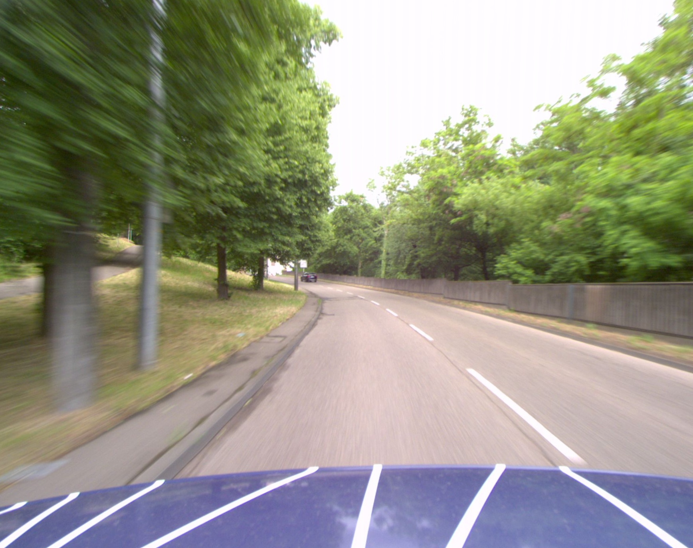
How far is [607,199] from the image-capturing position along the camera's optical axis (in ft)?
34.9

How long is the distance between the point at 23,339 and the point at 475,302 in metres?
15.3

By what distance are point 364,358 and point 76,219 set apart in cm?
540

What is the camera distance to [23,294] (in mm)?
14776

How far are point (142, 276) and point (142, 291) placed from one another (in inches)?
8.2

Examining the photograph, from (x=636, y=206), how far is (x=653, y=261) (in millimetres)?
1371

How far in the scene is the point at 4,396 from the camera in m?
4.98

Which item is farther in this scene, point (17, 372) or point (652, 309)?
point (652, 309)

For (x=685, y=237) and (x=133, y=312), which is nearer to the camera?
(x=133, y=312)

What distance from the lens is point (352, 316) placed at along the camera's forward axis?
15.8 meters

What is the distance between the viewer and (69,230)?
136 inches

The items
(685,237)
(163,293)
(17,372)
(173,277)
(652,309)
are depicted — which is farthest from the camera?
(173,277)

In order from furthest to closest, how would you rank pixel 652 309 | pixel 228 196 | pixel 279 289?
pixel 279 289 > pixel 228 196 > pixel 652 309

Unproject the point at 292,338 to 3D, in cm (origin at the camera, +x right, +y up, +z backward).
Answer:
(-142, -178, -1002)

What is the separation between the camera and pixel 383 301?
950 inches

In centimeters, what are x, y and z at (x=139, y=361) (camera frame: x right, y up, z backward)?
(-360, -155, -673)

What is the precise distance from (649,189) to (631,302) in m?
3.35

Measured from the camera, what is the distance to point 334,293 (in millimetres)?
34051

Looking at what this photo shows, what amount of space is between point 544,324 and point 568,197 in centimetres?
631

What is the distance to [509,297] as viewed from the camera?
43.4 feet

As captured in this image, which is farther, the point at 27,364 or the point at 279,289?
the point at 279,289

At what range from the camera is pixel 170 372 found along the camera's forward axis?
20.2 ft

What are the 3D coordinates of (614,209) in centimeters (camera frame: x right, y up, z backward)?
(668, 161, -850)
